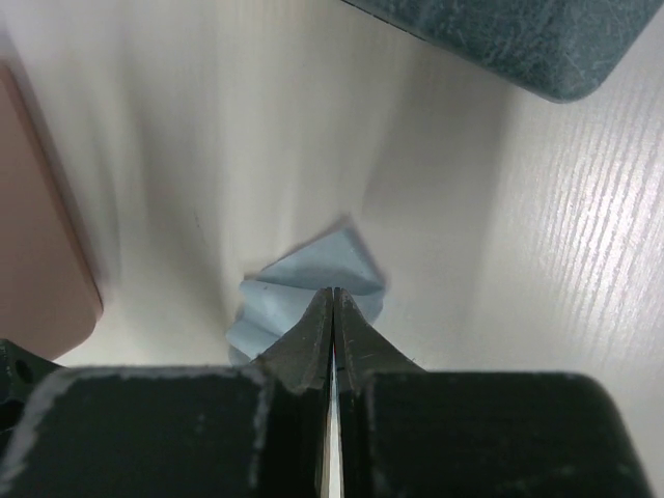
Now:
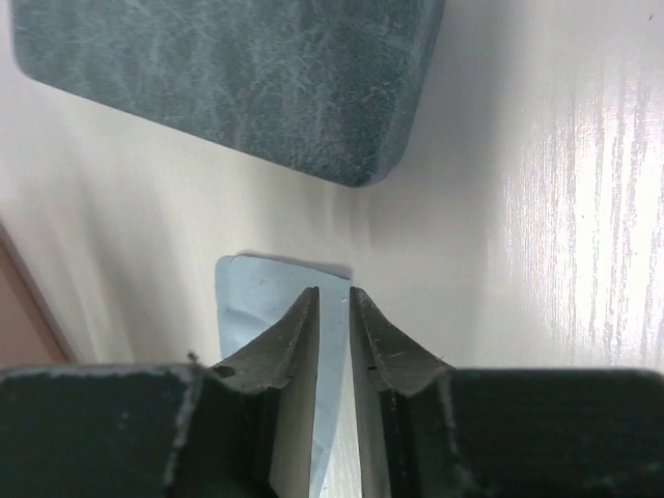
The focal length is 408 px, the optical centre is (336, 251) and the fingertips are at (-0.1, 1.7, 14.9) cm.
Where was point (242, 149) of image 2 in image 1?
[423, 28]
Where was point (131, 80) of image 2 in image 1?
out of view
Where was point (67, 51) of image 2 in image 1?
out of view
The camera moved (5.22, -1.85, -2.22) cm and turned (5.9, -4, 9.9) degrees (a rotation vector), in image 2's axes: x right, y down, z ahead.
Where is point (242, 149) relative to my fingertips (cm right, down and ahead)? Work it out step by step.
In image 1: (423, 28)
Lens distortion: small
Corrected for the turn = (423, 28) rotated by (-5.9, 4, -9.9) degrees = (413, 64)
Disparity in x = 413 - 242 = 171 px
Pixels from centre = 413 - 336 = 77 px
Depth = (focal length * move right - pixels from centre * move ahead) / disparity = (408 * 5.22 - 77 * (-2.22)) / 171 = (2129.76 - (-170.94)) / 171 = 2300.7 / 171 = 13.5 cm
Right of the camera = (x - centre x) * depth / focal length = (242 - 336) * 13.5 / 408 = -3.1 cm
Down from the camera = (y - centre y) * depth / focal length = (149 - 251) * 13.5 / 408 = -3.4 cm
From the fingertips = (right, down, depth) - fingertips = (-3.1, -3.4, 13.5) - (-0.1, 1.7, 14.9) = (-3.0, -5.1, -1.4) cm
Between the fingers? no
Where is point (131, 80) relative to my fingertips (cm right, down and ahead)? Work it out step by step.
In image 1: out of view, so can't triangulate
Depth by eye ~ 14.1 cm
Right of the camera = (x - centre x) * depth / focal length = (131 - 336) * 14.1 / 408 = -7.1 cm
Down from the camera = (y - centre y) * depth / focal length = (80 - 251) * 14.1 / 408 = -5.9 cm
From the fingertips = (right, down, depth) - fingertips = (-7.1, -5.9, 14.1) - (-0.1, 1.7, 14.9) = (-7.0, -7.6, -0.8) cm
Between the fingers? no
